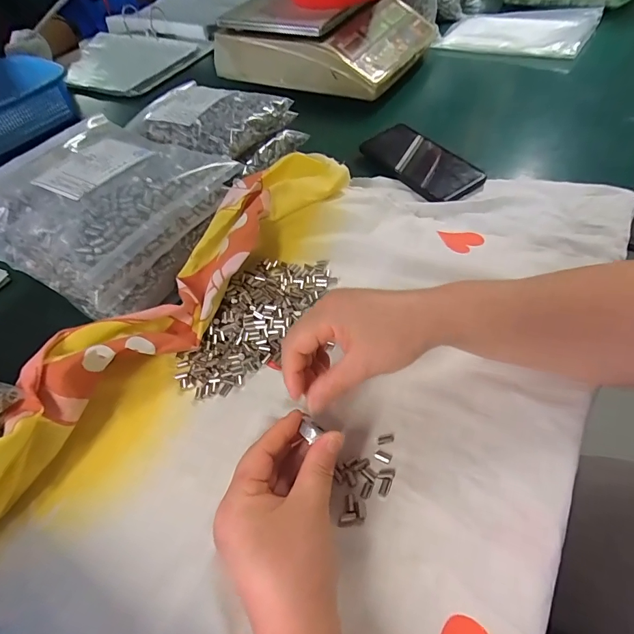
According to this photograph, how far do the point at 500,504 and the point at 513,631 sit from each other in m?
0.068

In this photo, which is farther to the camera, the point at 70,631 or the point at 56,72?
the point at 56,72

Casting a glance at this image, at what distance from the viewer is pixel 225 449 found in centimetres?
31.0

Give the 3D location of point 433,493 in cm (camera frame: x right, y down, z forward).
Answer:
(8.1, 12.2, 27.5)

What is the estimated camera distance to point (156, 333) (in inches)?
13.55

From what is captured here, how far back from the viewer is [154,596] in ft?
0.817

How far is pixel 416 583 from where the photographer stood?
243 millimetres

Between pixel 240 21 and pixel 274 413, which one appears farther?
pixel 240 21

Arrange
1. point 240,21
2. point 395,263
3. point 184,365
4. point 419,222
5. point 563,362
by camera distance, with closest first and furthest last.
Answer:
point 563,362
point 184,365
point 395,263
point 419,222
point 240,21

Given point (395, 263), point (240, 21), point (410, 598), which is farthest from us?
point (240, 21)

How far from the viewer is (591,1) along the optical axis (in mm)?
754

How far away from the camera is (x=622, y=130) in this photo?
539 millimetres

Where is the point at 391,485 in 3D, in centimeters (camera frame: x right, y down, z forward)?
(5.3, 11.9, 28.1)

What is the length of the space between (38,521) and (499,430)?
1.127ft

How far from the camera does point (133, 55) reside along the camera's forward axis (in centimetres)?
88.9

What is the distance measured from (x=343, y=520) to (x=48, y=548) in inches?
8.11

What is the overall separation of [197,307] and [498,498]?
11.48 inches

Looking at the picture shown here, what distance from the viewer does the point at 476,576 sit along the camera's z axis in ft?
0.795

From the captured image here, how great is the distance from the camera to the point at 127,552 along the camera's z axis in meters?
0.267

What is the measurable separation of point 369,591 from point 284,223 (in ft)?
1.091

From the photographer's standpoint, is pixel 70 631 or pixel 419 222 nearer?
pixel 70 631

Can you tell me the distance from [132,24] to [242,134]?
0.753 meters

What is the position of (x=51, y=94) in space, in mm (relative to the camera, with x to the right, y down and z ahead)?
(-456, -382, 683)
